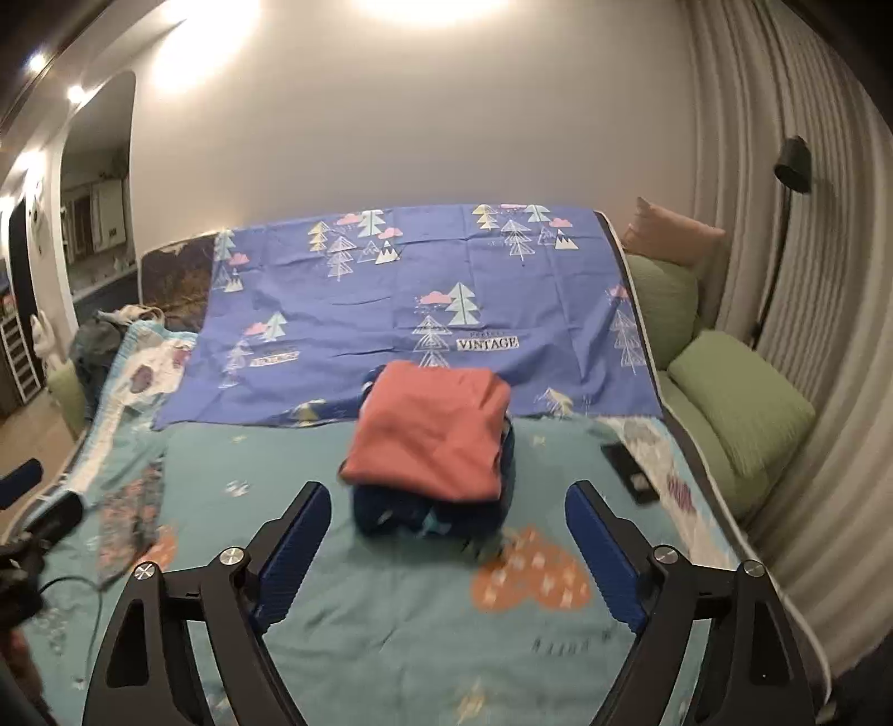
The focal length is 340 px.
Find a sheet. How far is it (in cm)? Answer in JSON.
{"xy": [519, 291], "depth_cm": 99.4}
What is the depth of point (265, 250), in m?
1.044
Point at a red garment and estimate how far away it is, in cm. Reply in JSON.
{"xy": [429, 429], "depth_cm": 43.7}
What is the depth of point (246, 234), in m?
1.031
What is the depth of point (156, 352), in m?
0.869
